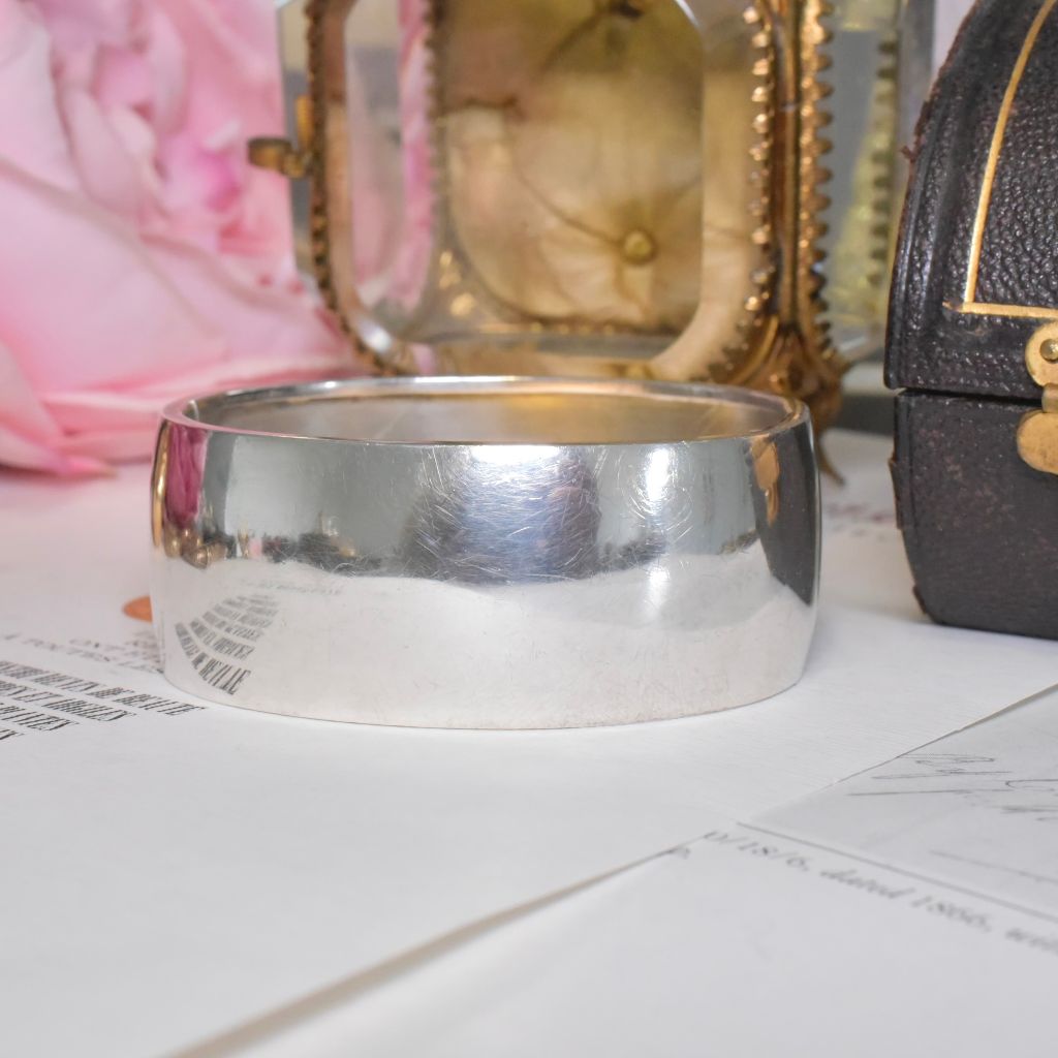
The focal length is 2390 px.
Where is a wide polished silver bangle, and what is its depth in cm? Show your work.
Location: (485, 553)
Opposite edges: (157, 553), (818, 547)
Size in the image = √((818 − 157)² + (553 − 547)²) = 661 px
Real size ≈ 6.2 cm
Depth = focal length × real size ÷ size in the image = 2390 × 6.2 ÷ 661 = 22.4 cm
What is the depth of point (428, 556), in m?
0.220
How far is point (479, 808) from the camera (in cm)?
20.7
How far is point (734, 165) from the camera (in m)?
0.295
